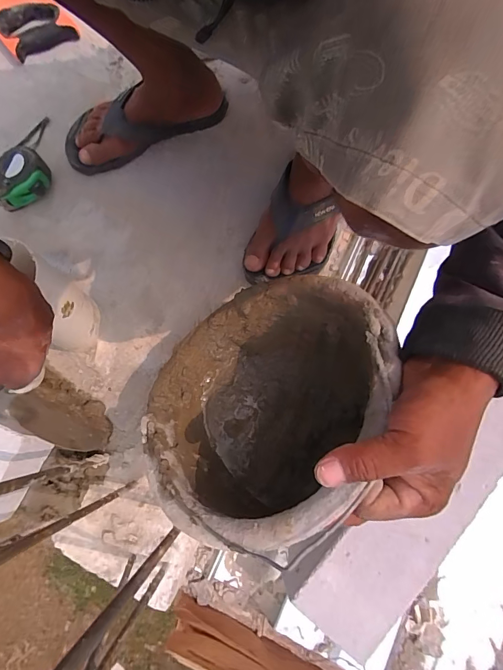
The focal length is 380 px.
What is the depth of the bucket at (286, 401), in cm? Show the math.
Edge pixels: (277, 279), (277, 562)
Physical size: about 28.4 cm
Size in the image = 562 - 279 = 283 px
Distance from the camera = focal length * physical size / size in the image = 380 * 28.4 / 283 = 38.1 cm
